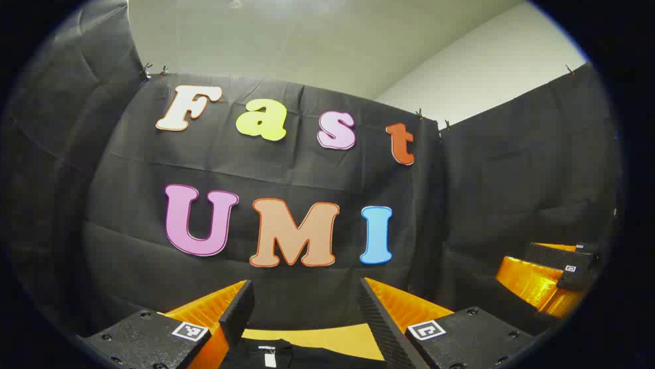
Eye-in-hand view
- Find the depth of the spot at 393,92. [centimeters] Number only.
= 211.5
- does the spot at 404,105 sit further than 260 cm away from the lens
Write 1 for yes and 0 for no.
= 0
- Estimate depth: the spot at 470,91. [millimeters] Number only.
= 1067
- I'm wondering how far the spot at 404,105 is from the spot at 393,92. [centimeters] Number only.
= 38.6
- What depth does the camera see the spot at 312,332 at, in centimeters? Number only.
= 62.0
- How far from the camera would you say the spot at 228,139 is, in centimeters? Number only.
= 78.1
